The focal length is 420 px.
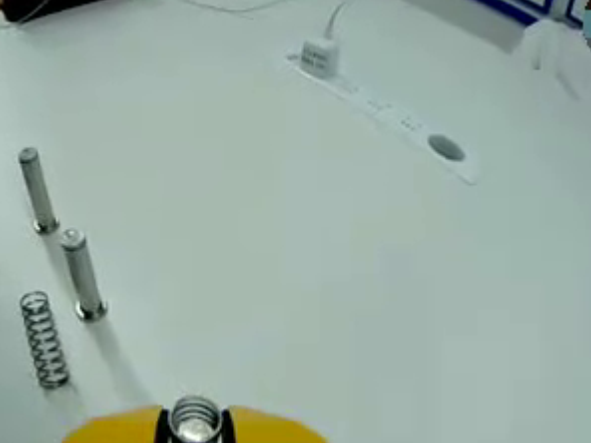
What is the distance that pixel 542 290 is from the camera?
0.927ft

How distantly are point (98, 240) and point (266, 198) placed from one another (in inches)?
4.57

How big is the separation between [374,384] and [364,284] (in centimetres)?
6.5

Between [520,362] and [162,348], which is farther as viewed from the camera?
[520,362]

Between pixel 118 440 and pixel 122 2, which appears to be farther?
pixel 122 2

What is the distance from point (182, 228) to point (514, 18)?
2.06 meters

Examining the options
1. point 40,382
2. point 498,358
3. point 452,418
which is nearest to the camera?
point 40,382

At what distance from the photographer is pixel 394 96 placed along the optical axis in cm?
45.8

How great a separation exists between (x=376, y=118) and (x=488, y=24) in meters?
1.85

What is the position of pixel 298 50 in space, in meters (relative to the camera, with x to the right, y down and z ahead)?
(0.011, -0.215, 0.506)

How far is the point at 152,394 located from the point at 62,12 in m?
0.60

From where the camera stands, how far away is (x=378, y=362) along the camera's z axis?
215 mm

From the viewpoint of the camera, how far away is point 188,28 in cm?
50.7

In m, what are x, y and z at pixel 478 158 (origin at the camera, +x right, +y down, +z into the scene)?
(0.189, -0.061, 0.399)

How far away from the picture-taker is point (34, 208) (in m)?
0.21

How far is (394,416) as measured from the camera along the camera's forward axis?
0.636ft

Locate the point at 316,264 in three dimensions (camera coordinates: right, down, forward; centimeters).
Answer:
(1.3, 2.6, 25.5)

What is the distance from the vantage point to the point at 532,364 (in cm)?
23.2

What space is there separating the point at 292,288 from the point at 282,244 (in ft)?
0.11

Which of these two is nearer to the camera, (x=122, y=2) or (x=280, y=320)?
(x=280, y=320)

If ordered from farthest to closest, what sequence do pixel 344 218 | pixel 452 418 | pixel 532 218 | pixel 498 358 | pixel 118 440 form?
pixel 532 218
pixel 344 218
pixel 498 358
pixel 452 418
pixel 118 440

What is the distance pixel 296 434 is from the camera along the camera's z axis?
88 mm

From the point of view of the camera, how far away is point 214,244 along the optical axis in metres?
0.25
